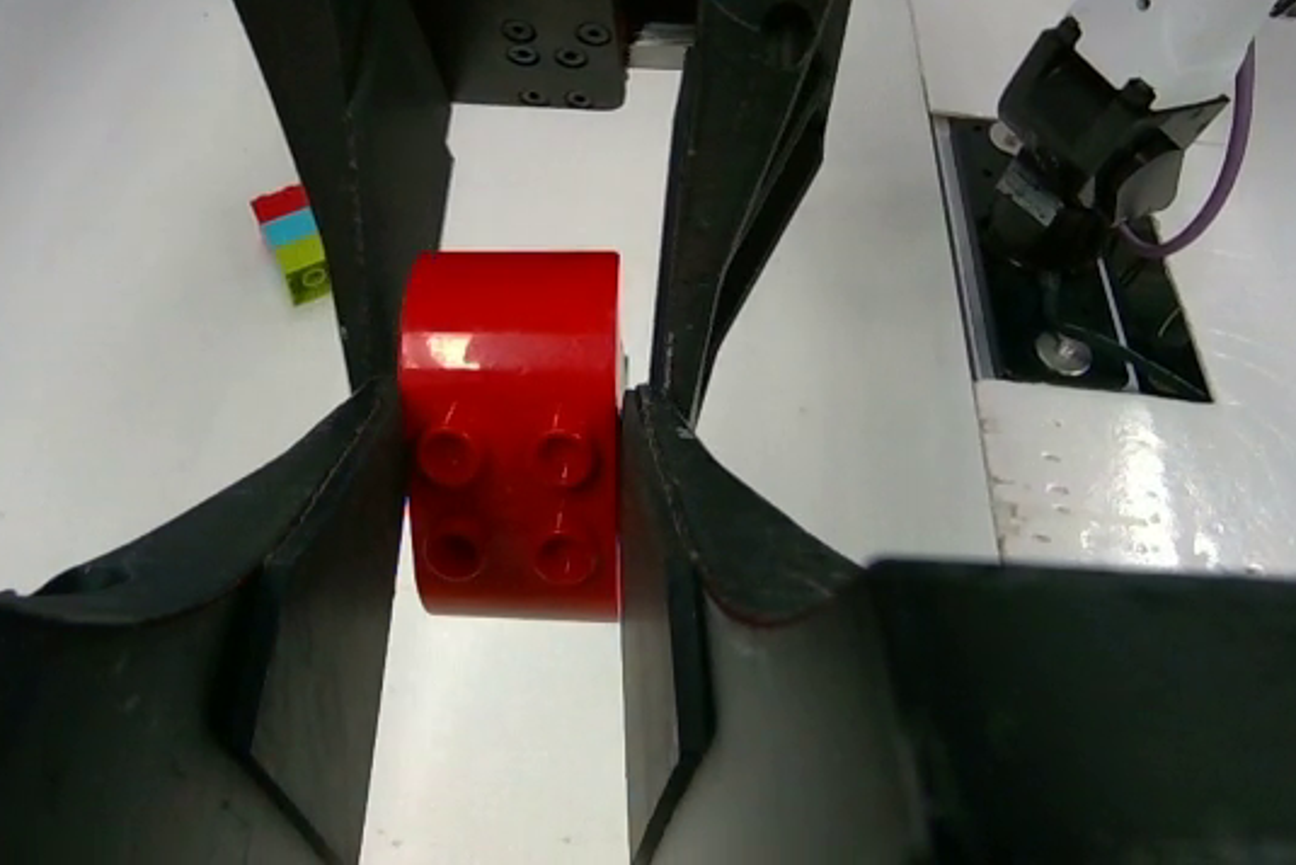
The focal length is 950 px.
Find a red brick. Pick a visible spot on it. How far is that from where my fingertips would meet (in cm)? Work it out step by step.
Where the fingertips would meet: at (502, 406), depth ≈ 14.9 cm
Red brick: at (512, 456), depth ≈ 13.4 cm
Forward = object depth - fingertip depth = 13.4 - 14.9 = -1.5 cm
Right of the fingertips ≈ 0.2 cm
Down from the fingertips ≈ 0.6 cm
Distance = √(forward² + right² + down²) = √((-1.5)² + 0.2² + 0.6²) = 1.6 cm
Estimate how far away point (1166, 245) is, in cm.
53.3
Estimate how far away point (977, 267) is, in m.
0.550
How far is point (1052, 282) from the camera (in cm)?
53.6
